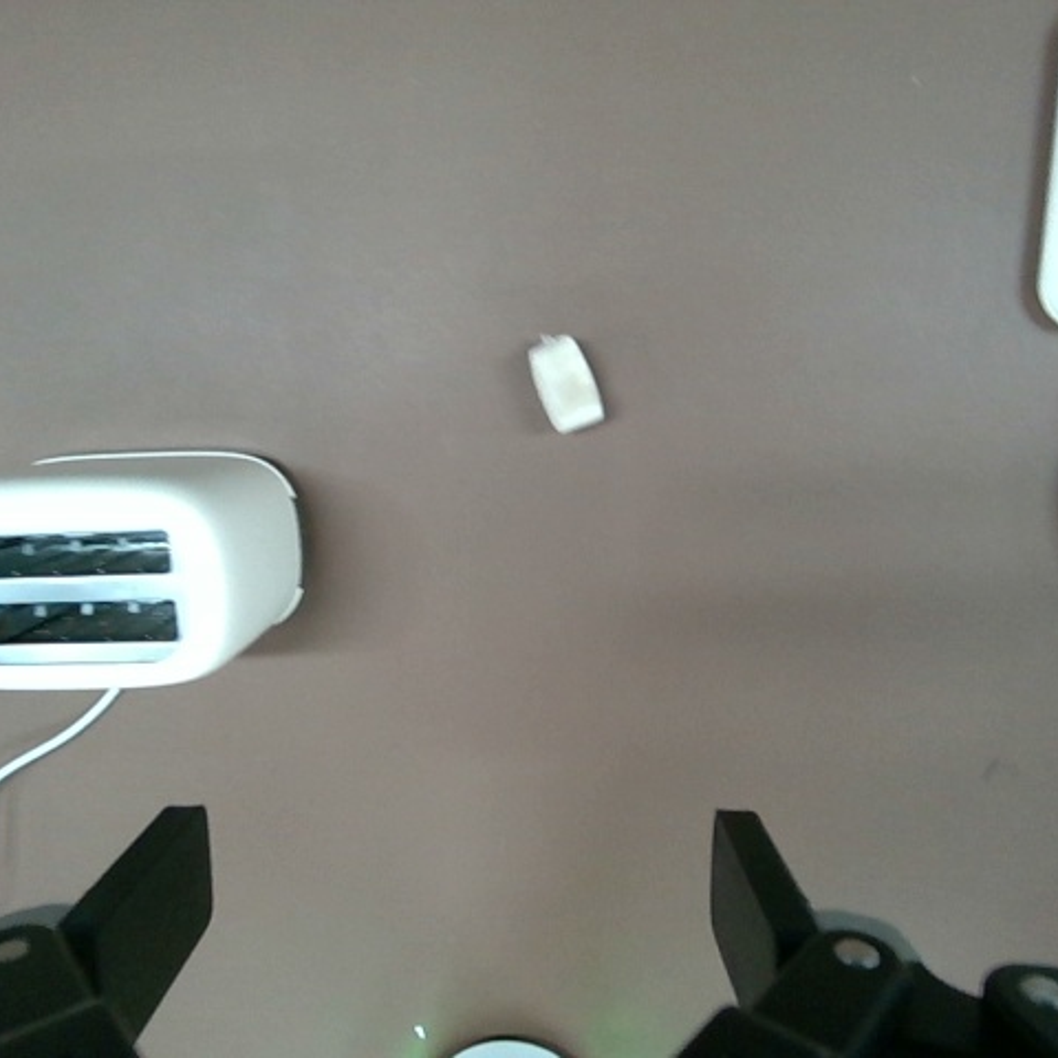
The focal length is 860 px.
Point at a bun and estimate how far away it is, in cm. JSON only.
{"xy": [565, 382], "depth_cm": 60.7}
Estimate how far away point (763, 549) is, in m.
0.65
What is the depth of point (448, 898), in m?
0.71
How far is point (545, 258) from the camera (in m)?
0.61
